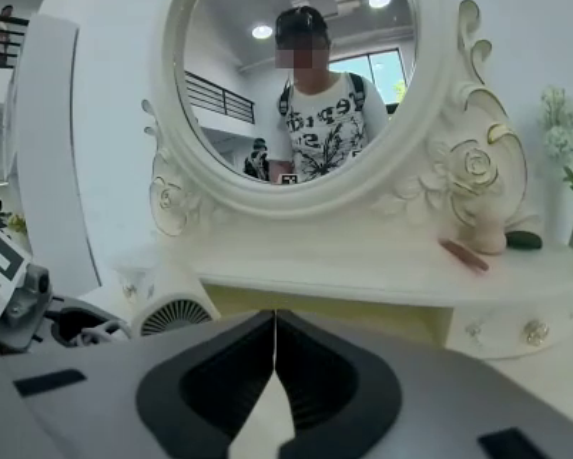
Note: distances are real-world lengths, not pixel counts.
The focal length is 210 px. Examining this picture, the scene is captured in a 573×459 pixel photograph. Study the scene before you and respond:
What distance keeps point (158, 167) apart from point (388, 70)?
45.8 centimetres

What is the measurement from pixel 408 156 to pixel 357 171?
0.223 ft

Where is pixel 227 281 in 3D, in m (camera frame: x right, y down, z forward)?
(-0.071, 0.064, 0.256)

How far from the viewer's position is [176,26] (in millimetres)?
305

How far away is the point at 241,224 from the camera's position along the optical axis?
359 millimetres

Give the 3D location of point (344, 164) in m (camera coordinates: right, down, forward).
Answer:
(0.079, -0.087, 0.280)

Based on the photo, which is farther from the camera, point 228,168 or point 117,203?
point 117,203

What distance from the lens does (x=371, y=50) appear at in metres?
0.26

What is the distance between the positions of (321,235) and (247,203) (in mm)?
125

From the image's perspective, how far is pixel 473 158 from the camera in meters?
0.21

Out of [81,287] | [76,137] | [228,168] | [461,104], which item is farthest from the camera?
[81,287]

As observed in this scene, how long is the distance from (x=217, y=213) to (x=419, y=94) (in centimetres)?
35.9

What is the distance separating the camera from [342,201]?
0.28 metres

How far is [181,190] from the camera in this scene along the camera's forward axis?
1.262 ft

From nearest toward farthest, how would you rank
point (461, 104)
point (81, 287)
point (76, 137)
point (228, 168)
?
point (461, 104) < point (228, 168) < point (76, 137) < point (81, 287)

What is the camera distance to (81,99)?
52.9 centimetres

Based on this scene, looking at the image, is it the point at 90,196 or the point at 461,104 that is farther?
the point at 90,196

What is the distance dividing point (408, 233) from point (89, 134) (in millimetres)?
966

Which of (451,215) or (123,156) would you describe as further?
(123,156)

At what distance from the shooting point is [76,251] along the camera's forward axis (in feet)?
2.28

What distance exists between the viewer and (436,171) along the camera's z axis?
240 mm

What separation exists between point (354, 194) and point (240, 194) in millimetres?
173

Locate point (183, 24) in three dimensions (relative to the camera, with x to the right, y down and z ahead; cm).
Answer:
(-22.3, -43.8, 31.3)
